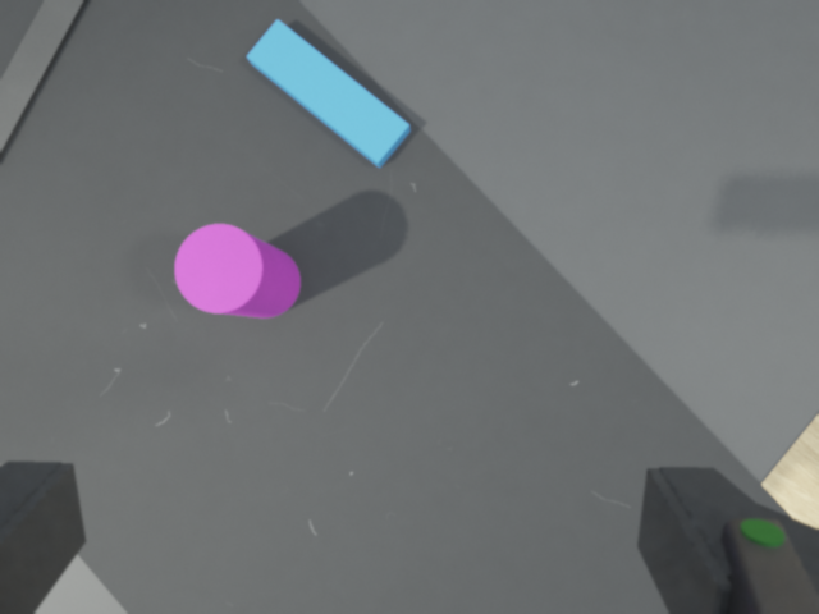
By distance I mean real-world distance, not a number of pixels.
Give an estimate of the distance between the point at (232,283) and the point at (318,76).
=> Approximately 0.111 m.
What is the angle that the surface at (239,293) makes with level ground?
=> Approximately 0°.
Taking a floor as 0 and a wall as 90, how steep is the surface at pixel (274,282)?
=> Approximately 90°.
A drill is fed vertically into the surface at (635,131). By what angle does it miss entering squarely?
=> Approximately 0°.
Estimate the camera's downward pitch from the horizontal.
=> Approximately 86°.
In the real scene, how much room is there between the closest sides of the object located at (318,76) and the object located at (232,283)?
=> Approximately 0.056 m.
